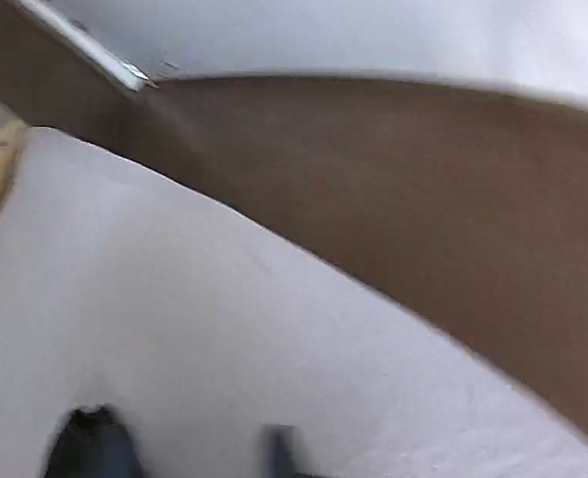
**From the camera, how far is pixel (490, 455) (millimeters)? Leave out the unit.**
149

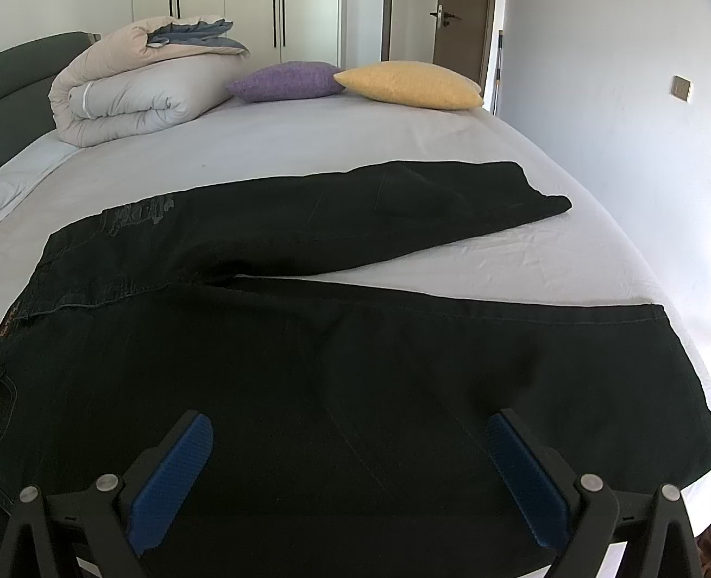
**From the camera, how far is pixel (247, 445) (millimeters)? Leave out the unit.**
181

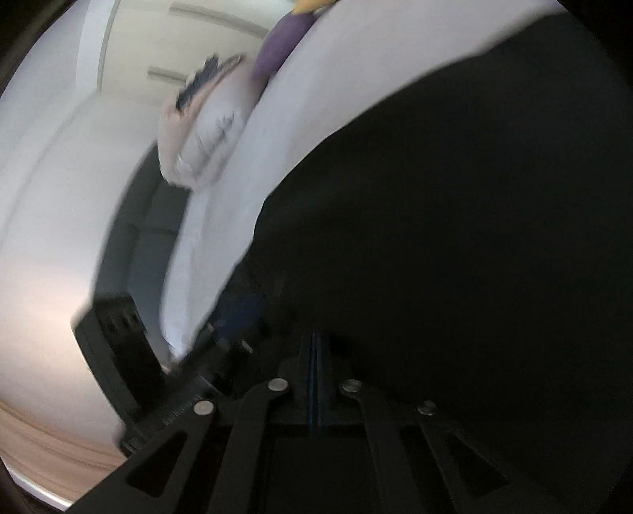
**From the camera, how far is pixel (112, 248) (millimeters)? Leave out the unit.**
1209

